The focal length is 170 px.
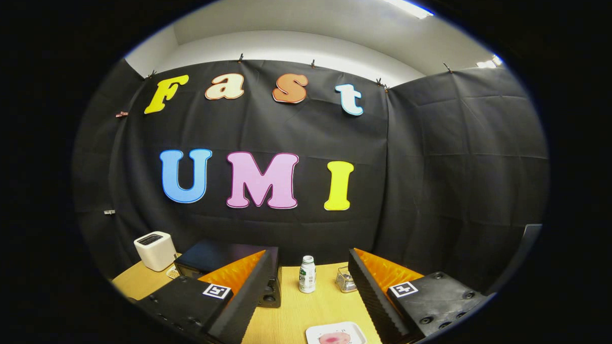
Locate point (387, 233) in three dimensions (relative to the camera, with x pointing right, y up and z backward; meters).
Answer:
(0.539, -0.460, -0.930)

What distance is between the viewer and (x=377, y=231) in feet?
3.149

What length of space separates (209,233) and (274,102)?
0.899 m

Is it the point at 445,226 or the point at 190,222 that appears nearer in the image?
the point at 445,226

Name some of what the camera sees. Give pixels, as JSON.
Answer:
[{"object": "wooden table", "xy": [288, 317]}, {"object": "white tray", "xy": [356, 331]}]

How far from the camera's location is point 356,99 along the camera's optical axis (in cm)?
97.0

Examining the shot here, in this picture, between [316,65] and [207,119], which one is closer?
[207,119]

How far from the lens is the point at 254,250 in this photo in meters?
0.532

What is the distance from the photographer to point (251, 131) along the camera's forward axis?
80.7cm

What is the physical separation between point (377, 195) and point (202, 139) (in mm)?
1091

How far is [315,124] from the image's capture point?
35.20 inches

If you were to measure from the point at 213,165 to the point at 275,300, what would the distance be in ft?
2.407

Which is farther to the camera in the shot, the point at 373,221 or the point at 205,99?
the point at 373,221

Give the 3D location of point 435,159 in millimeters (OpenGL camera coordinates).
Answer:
(720, 98, -717)

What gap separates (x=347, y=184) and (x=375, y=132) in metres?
0.445

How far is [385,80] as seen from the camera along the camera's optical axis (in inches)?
42.23

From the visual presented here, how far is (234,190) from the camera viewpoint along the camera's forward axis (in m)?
0.772

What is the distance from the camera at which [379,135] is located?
993 mm
